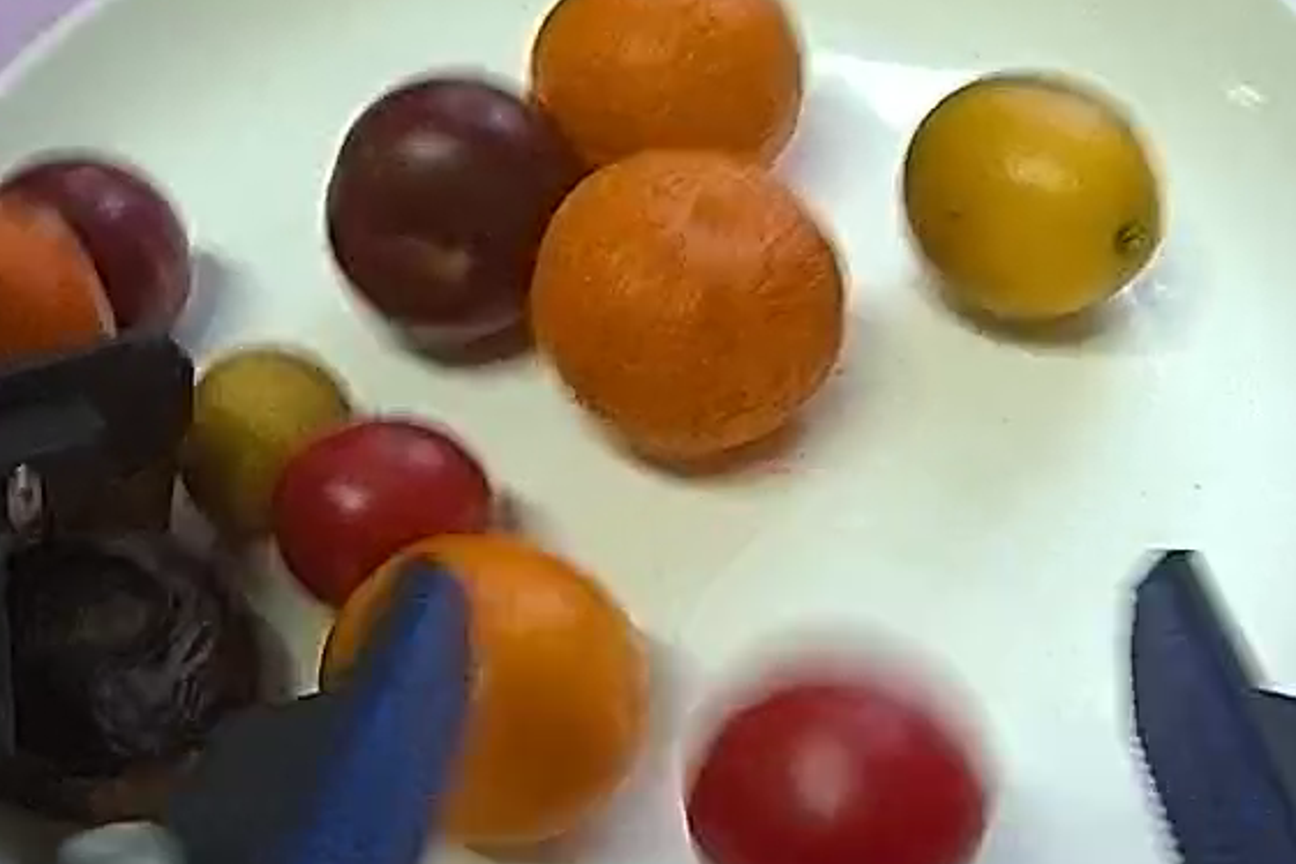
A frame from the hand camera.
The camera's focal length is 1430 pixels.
[request] Which vertical rule-of-thirds line is the white oval plate located at [1278, 405] farther from: left or right?
[reply] left
[request] If the white oval plate located at [1278, 405] swapped spots with whatever lies at the centre of the frame, would the white oval plate located at [1278, 405] head left or right?
[reply] left
